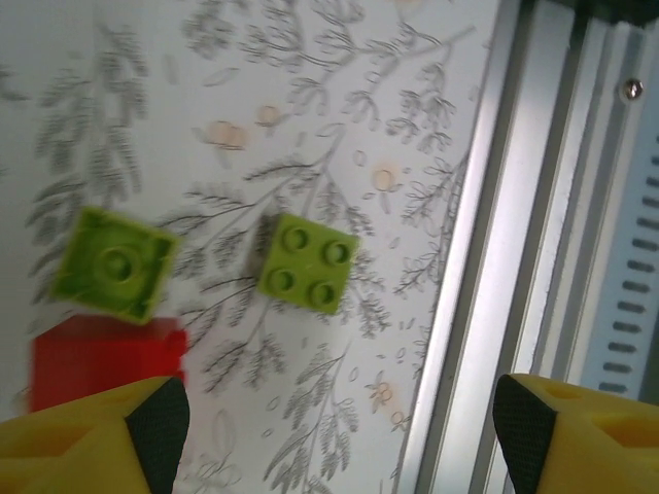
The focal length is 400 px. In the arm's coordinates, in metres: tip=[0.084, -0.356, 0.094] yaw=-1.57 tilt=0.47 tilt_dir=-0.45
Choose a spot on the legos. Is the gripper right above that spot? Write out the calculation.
Legos: at (307, 260)
Spot straight below the gripper: (299, 322)
Gap right in the image ≈ 0.001 m
Gap up in the image ≈ 0.028 m
Image right, in the arm's axes = (cos(yaw), sin(yaw)) = (cos(-1.57), sin(-1.57)) = (0.001, -1.000)
Image up, in the arm's axes = (-sin(yaw), cos(yaw)) = (1.000, 0.001)
Move = gap right × image right + gap up × image up = 0.001 × (0.001, -1.000) + 0.028 × (1.000, 0.001) = (0.028, -0.001) m
Goal = tip + move = (0.084, -0.356) + (0.028, -0.001) = (0.112, -0.357) m
Length of the move = √(0.028² + (-0.001)²) = 0.028 m
Lined up (within 0.02 m)? 0.028 ≥ 0.02, so no
